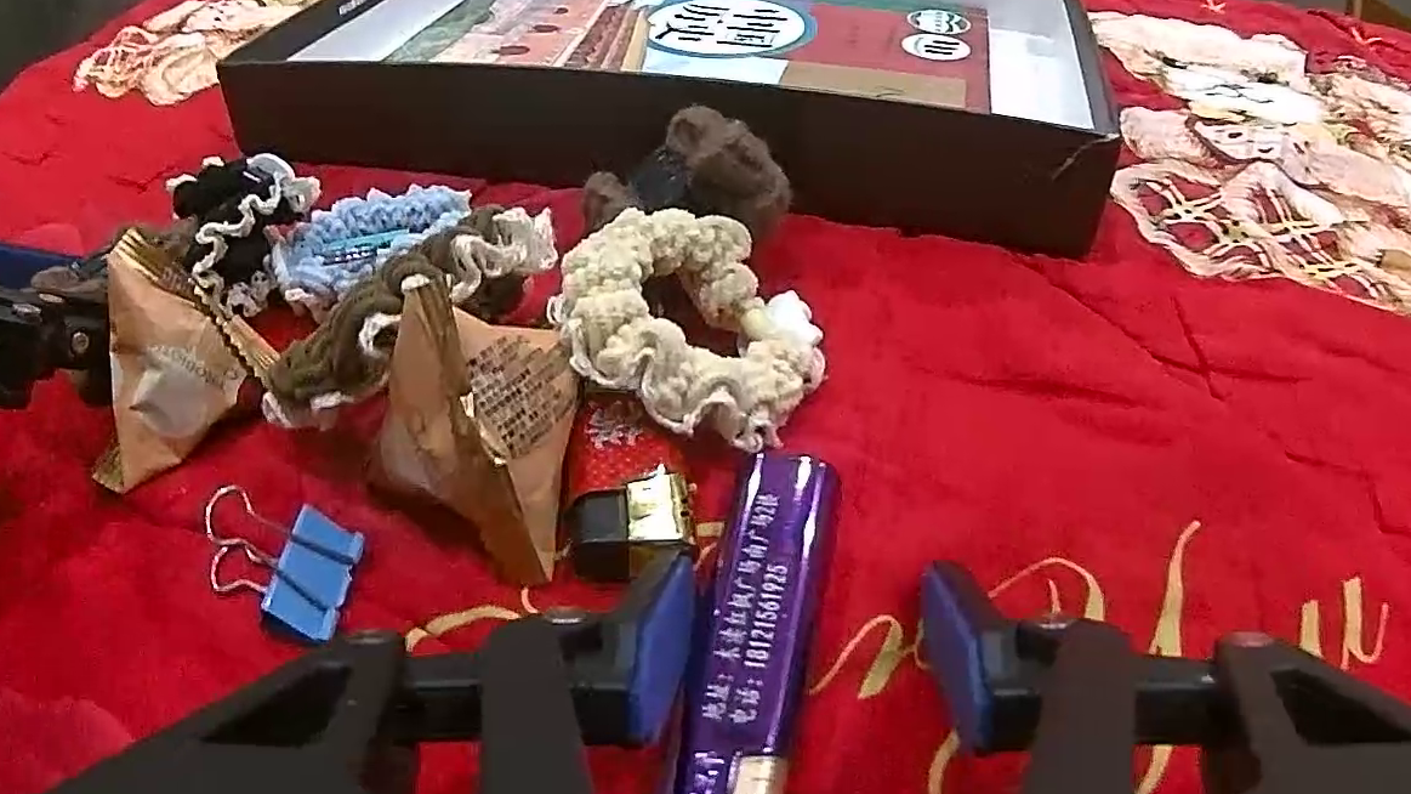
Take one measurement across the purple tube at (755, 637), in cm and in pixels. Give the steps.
Physical span ~ 1.8 cm
Edges: (708, 627), (807, 649)
Apparent span = sqrt((807 - 708)**2 + (649 - 627)**2) = 101 px
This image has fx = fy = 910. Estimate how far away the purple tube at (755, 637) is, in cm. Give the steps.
Distance = focal length * physical span / apparent span = 910 * 1.8 / 101 = 16.2 cm
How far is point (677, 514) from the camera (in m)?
0.171
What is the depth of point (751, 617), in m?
0.153
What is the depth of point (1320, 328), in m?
0.243
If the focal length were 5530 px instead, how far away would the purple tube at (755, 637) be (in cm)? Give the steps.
Distance = focal length * physical span / apparent span = 5530 * 1.8 / 101 = 98.6 cm
